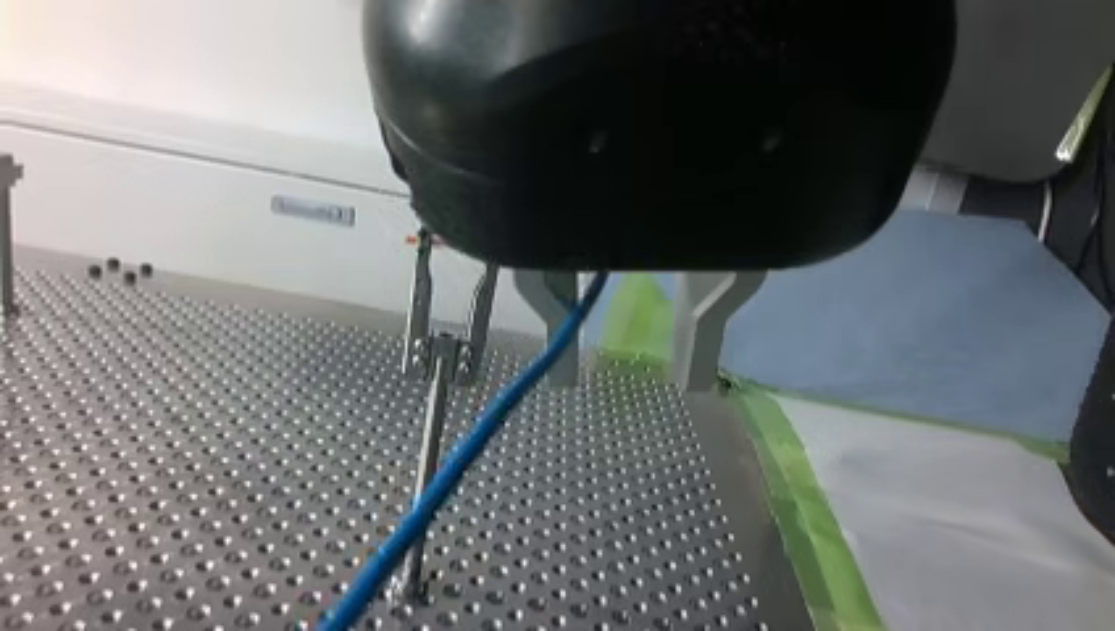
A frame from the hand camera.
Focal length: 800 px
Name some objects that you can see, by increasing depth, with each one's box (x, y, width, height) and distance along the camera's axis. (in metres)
metal clamp stand: [389, 229, 108, 370]; 0.335 m
metal clamp stand: [0, 155, 24, 163]; 0.535 m
white paper sheet: [776, 397, 339, 234]; 0.545 m
blue sheet: [721, 213, 386, 229]; 0.958 m

